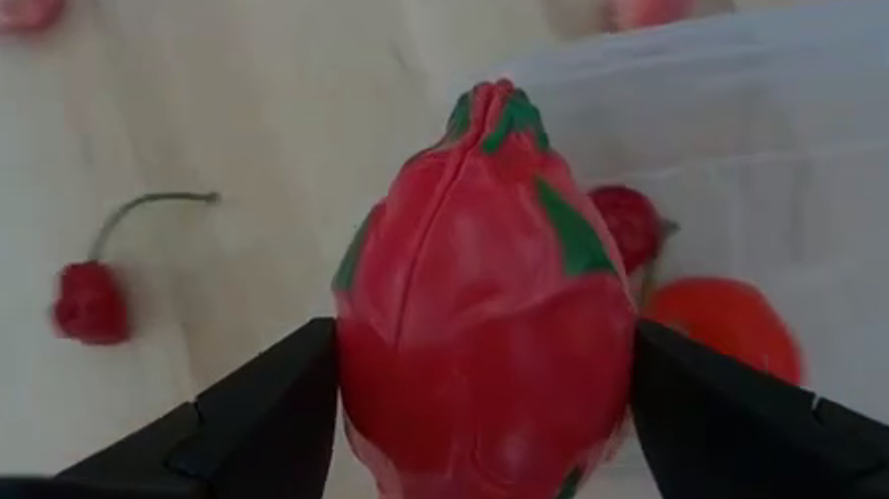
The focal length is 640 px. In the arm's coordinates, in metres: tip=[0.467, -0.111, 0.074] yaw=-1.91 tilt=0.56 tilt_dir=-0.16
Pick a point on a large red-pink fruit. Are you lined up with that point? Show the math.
Large red-pink fruit: at (484, 414)
Going straight down, the gripper lands at: (483, 353)
Gap right in the picture ≈ 0.001 m
Gap up in the picture ≈ -0.008 m
Picture right, in the arm's axes = (cos(yaw), sin(yaw)) = (cos(-1.91), sin(-1.91)) = (-0.333, -0.943)
Picture up, in the arm's axes = (-sin(yaw), cos(yaw)) = (0.943, -0.333)
Move = gap right × picture right + gap up × picture up = 0.001 × (-0.333, -0.943) + (-0.008) × (0.943, -0.333) = (-0.008, 0.002) m
Target = tip + move = (0.467, -0.111) + (-0.008, 0.002) = (0.459, -0.109) m
Length of the move = √((-0.008)² + 0.002²) = 0.008 m
Lined up (within 0.02 m)? 0.008 < 0.02, so yes
